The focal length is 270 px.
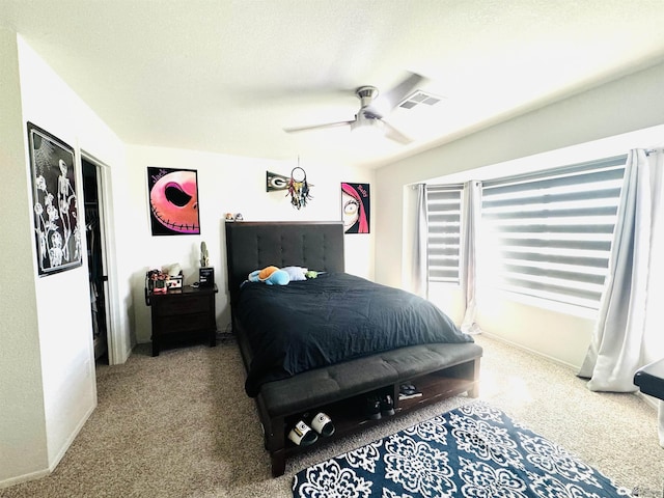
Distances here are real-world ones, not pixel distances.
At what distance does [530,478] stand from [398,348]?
982mm

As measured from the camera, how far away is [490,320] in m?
3.52

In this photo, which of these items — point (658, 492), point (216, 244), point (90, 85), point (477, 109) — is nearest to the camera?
point (658, 492)

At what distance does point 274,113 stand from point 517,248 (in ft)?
10.4

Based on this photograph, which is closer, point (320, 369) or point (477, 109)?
point (320, 369)

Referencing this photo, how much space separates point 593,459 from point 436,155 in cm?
307

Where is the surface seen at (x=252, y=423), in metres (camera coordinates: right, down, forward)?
(-0.56, 1.24, 1.92)

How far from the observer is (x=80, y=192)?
2.04 m

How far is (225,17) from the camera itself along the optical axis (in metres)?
1.33

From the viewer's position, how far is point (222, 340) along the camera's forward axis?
133 inches

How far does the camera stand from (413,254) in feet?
13.3

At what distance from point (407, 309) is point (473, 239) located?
189cm

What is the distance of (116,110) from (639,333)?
467 centimetres

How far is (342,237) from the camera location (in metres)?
4.22

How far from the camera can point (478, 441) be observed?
5.75 ft

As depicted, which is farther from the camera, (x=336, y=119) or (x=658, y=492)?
(x=336, y=119)

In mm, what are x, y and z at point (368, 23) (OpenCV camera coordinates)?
(187, -1143, 1376)

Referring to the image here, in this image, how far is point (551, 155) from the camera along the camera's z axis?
2.44 metres

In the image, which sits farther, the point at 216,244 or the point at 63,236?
the point at 216,244

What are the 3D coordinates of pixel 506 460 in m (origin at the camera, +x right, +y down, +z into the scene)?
(1.04, 1.25, 1.61)

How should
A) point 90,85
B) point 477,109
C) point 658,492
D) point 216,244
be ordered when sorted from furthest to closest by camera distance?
point 216,244 → point 477,109 → point 90,85 → point 658,492

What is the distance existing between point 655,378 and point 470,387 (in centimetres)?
130

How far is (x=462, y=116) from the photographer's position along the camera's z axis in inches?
99.0
